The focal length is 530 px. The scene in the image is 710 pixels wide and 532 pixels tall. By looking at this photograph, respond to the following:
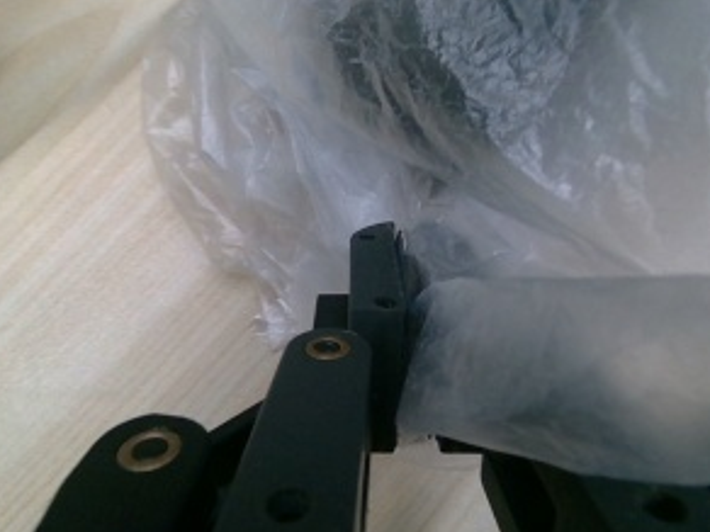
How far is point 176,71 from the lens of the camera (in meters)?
0.141

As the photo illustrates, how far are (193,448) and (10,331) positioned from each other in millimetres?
94

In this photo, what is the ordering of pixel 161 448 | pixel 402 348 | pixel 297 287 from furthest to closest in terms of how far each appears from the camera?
1. pixel 297 287
2. pixel 402 348
3. pixel 161 448

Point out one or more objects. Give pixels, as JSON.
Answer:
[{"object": "bag", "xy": [582, 125]}]

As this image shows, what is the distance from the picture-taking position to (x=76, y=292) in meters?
0.132

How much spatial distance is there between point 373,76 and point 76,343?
9.9 cm

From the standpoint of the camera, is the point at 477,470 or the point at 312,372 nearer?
the point at 312,372

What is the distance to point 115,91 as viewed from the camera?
5.79 inches

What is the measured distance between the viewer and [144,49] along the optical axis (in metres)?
0.150

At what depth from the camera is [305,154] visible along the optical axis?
13.0cm

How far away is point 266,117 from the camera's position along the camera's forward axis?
135 mm

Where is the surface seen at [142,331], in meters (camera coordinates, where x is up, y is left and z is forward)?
(-0.016, 0.052, 0.131)

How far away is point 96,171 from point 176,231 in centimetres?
2.8

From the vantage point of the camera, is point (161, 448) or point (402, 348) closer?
point (161, 448)

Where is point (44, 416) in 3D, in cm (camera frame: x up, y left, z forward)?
(-3.5, 7.3, 12.5)

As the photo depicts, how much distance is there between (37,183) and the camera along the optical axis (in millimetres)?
139

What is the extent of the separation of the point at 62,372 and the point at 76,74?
0.082 metres

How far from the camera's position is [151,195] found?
0.139 metres
